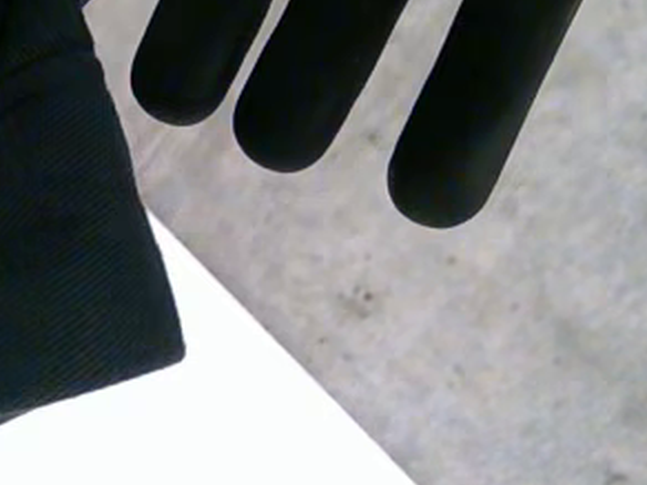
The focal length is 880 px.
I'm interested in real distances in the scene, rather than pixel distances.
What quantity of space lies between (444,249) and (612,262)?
108 millimetres

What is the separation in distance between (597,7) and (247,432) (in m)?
0.359

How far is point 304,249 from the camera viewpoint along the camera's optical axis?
2.227ft

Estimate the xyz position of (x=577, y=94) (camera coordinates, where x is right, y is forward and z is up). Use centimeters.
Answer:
(16.4, 60.3, 9.8)

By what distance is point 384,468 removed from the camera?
2.160ft

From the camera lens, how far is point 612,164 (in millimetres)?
601

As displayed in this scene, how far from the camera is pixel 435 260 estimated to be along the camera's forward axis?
0.648 metres

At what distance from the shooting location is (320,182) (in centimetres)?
66.8

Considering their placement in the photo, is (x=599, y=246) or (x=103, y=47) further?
(x=103, y=47)

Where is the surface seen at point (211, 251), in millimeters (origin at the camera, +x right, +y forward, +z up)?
(-91, 704, -7)

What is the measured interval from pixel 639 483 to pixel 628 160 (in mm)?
214

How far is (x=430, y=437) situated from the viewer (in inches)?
26.27

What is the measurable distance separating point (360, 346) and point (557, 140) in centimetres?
20.4

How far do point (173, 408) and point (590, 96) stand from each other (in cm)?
33.8

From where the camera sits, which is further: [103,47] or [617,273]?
[103,47]

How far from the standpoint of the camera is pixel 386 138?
648 mm

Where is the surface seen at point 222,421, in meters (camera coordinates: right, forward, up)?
(-0.067, 0.580, -0.118)

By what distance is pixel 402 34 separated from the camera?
2.082ft

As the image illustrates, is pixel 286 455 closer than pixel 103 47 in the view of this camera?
Yes

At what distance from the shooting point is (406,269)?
0.655 meters

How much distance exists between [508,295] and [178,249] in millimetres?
248
